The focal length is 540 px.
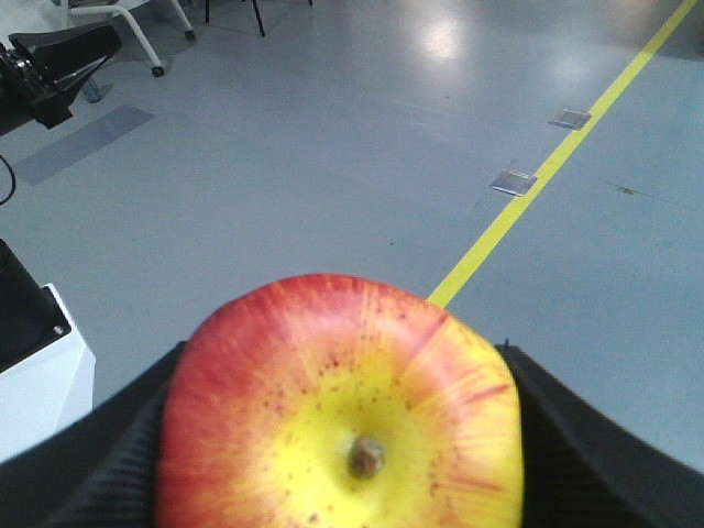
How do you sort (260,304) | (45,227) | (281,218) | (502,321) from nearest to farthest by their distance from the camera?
(260,304) < (502,321) < (281,218) < (45,227)

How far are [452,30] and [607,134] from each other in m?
1.19

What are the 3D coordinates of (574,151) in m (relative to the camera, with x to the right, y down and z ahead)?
(0.787, -0.337, 1.932)

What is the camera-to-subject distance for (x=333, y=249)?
172.0 centimetres

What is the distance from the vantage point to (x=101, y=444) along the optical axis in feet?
0.26

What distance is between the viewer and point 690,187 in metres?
1.71

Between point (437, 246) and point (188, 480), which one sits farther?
point (437, 246)

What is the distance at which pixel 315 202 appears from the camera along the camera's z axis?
1.91m

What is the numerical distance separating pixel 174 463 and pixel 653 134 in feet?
7.21

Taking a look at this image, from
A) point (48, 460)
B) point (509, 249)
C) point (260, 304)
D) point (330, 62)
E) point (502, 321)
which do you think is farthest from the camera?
point (330, 62)

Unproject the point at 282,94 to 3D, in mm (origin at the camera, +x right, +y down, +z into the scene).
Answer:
(-329, -716, 2553)

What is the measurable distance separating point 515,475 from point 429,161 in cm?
196.2

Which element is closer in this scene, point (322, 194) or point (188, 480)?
point (188, 480)

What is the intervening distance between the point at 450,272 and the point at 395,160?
620mm

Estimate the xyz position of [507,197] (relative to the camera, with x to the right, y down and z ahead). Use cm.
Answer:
(51.3, -16.2, 179.5)

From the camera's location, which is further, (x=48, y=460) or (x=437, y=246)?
(x=437, y=246)

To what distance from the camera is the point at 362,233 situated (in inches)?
69.22

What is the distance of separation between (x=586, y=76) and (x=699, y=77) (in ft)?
1.37

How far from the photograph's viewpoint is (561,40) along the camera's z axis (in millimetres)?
2580

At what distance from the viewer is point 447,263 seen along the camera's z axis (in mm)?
1610

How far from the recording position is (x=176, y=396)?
0.09 m

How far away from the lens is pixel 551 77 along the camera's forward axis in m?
2.34
